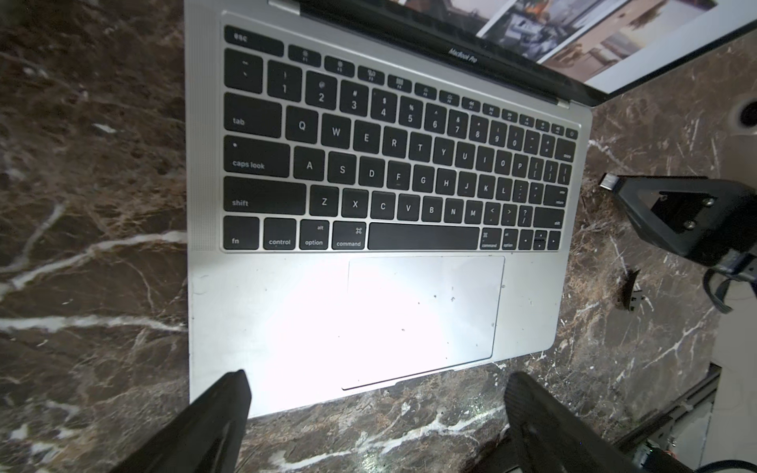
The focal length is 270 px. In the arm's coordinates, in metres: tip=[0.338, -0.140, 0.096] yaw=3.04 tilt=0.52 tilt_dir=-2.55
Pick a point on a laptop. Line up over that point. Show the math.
Laptop: at (390, 127)
Spot straight below the gripper: (325, 306)
Offset right in the picture ≈ 0.042 m
Offset up in the picture ≈ 0.102 m
Picture right, in the arm's axes = (cos(yaw), sin(yaw)) = (cos(3.04), sin(3.04)) = (-0.995, 0.101)
Picture up, in the arm's axes = (-sin(yaw), cos(yaw)) = (-0.101, -0.995)
Move = offset right × picture right + offset up × picture up = 0.042 × (-0.995, 0.101) + 0.102 × (-0.101, -0.995) = (-0.052, -0.097) m
Goal = tip + move = (0.338, -0.140) + (-0.052, -0.097) = (0.286, -0.237) m
Length of the move = √((-0.052)² + (-0.097)²) = 0.110 m
Lined up before the move (within 0.02 m)? 0.110 ≥ 0.02, so no
